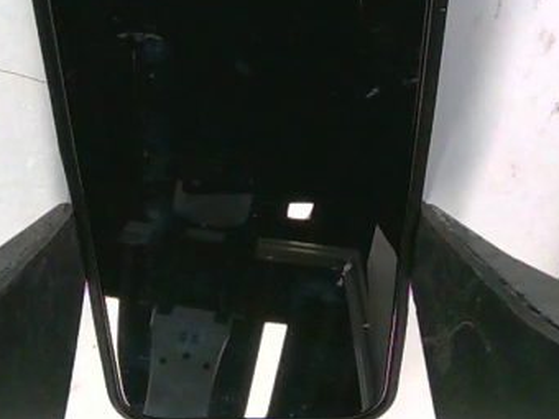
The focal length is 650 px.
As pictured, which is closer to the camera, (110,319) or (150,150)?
(150,150)

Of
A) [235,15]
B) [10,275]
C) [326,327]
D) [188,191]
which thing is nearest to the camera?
[10,275]

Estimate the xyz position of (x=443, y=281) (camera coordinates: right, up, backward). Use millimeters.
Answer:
(31, -13, -124)

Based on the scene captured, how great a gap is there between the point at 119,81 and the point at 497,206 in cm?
9.3

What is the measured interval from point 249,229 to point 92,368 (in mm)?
70

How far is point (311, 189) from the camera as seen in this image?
0.142 metres

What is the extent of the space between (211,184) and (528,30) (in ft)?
0.244

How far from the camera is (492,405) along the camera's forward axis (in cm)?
10.1

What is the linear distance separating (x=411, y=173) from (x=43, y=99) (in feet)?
0.267

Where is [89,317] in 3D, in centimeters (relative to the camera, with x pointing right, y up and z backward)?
(-4.9, -2.8, -16.9)

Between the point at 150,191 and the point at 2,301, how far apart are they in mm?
52

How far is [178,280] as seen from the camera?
15.5 cm

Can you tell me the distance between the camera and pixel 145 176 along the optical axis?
0.139 meters

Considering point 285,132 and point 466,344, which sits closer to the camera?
point 466,344

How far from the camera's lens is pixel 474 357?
0.107 meters

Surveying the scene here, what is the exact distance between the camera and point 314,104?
0.131 metres

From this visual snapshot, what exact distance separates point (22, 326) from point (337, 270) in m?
0.076

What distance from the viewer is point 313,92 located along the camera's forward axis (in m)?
0.130

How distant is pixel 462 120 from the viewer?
0.143 m

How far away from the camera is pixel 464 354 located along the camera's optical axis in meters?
0.113

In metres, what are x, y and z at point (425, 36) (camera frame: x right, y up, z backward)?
(0.029, 0.034, -0.124)

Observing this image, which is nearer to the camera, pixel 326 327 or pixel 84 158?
pixel 84 158

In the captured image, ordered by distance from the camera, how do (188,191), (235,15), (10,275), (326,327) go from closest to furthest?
1. (10,275)
2. (235,15)
3. (188,191)
4. (326,327)
